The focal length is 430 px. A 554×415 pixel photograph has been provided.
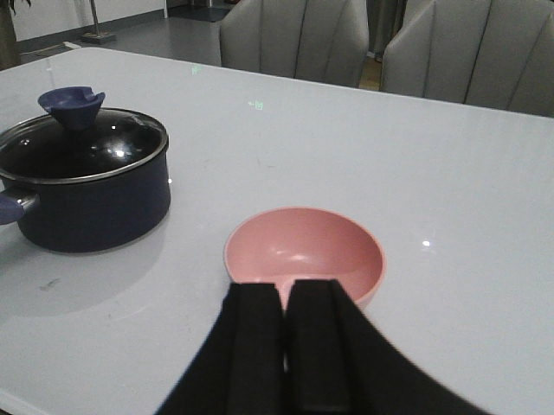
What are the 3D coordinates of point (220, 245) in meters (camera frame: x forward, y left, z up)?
(0.451, 0.057, -0.051)

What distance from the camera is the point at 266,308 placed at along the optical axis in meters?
0.100

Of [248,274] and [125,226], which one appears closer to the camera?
[248,274]

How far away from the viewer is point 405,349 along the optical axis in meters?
0.347

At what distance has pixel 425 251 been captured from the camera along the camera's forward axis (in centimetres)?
45.3

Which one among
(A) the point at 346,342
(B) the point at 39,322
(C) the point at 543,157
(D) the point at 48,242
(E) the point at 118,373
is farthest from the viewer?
(C) the point at 543,157

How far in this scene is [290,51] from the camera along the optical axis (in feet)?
4.619

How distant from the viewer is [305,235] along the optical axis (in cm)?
41.3

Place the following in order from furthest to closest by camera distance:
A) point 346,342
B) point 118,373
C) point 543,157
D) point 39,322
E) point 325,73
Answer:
point 325,73 > point 543,157 > point 39,322 > point 118,373 > point 346,342

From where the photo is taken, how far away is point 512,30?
1.121 meters

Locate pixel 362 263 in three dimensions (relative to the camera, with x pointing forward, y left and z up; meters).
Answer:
(0.386, -0.079, -0.060)

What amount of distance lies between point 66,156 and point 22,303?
13.8 centimetres

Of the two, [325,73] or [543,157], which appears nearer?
[543,157]

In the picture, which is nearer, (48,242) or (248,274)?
(248,274)

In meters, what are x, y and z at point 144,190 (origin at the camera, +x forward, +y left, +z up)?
(0.425, 0.130, 0.007)

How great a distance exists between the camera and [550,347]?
35.3 centimetres

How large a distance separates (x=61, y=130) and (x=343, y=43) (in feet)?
3.278

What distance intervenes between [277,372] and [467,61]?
1302 millimetres

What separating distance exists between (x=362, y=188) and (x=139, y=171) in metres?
0.285

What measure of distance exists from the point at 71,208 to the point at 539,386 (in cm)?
41.4

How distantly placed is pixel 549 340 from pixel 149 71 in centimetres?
87.4

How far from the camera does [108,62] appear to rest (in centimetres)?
99.5

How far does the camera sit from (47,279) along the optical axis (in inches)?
15.84
